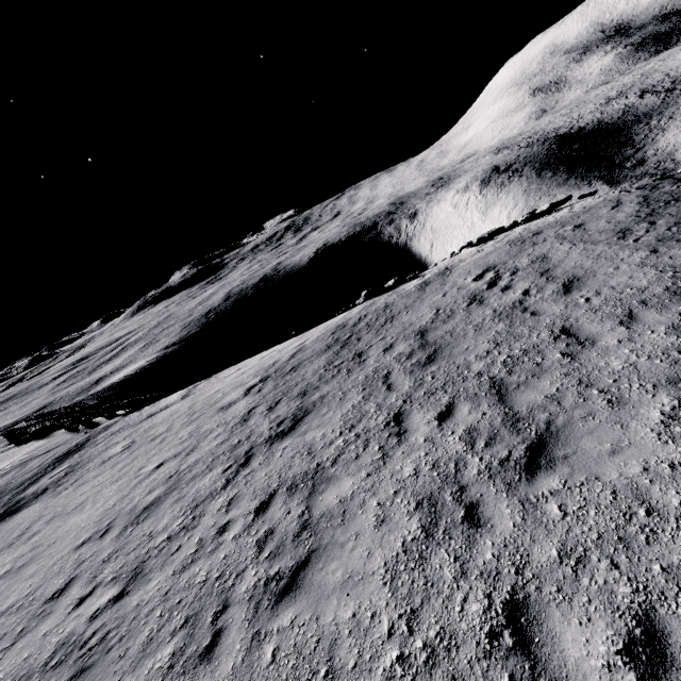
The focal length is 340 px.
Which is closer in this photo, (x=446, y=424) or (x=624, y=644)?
(x=624, y=644)

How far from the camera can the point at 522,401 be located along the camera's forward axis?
621cm

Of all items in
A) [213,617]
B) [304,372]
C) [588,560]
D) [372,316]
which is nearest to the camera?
[588,560]

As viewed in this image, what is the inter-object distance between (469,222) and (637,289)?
71.2 m

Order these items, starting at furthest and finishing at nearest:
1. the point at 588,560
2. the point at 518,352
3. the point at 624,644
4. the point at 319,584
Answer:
1. the point at 518,352
2. the point at 319,584
3. the point at 588,560
4. the point at 624,644

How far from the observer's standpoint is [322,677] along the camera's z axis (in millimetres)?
3914

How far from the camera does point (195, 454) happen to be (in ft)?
34.0

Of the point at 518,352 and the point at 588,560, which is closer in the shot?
the point at 588,560

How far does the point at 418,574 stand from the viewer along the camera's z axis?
14.5 feet

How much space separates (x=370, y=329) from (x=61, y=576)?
35.9ft

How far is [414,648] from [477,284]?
420 inches

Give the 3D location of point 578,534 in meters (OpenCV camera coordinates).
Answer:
(2.79, 2.28, 4.00)

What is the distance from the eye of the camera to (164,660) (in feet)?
16.4

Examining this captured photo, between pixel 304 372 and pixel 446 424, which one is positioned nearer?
pixel 446 424

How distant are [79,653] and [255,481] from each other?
3.83m

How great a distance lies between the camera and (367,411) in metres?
8.20

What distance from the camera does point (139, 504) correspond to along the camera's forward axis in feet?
30.3

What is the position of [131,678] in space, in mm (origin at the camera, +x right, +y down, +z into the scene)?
(-3051, 4930, 4969)

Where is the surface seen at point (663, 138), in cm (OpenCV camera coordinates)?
(5243, -3274, 5528)

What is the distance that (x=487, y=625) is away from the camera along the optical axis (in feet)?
12.0

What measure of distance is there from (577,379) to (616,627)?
3876 mm

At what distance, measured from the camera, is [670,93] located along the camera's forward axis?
67125 mm

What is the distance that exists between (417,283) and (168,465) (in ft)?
40.4
